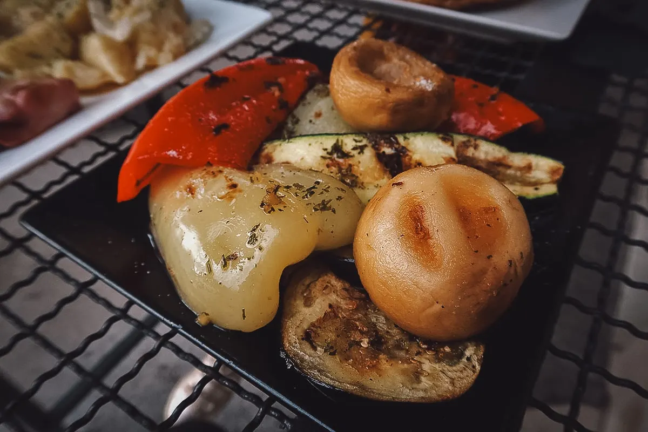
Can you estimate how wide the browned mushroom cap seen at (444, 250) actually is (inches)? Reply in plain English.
2.0 in wide.
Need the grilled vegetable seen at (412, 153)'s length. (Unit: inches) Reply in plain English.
Probably 4.4 in.
